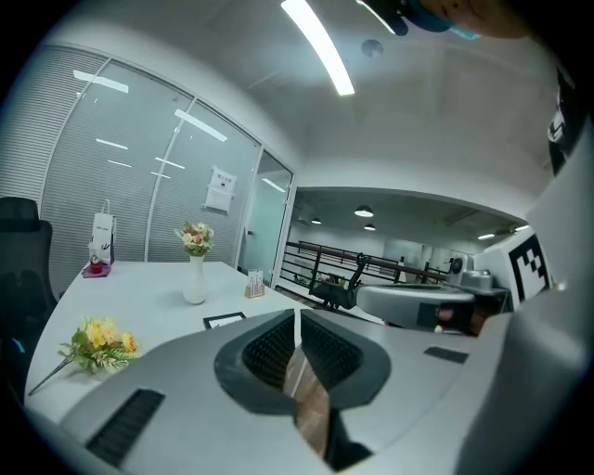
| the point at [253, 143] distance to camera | 174.0 centimetres |
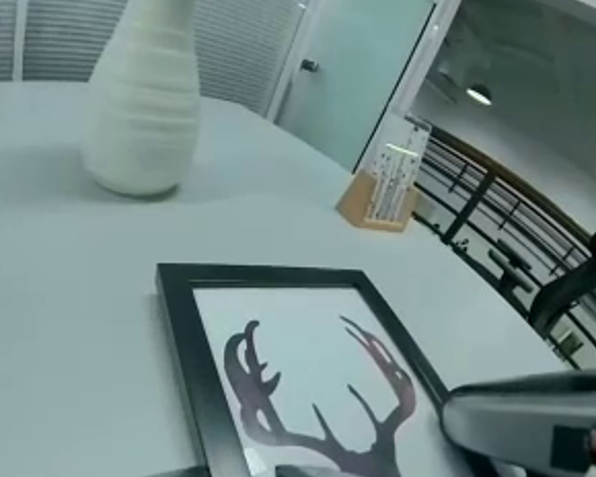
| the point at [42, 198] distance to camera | 19.9 centimetres |
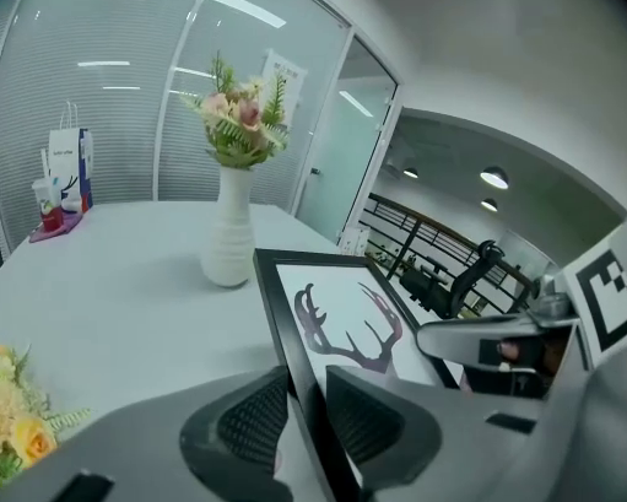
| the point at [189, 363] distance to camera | 17.3 centimetres |
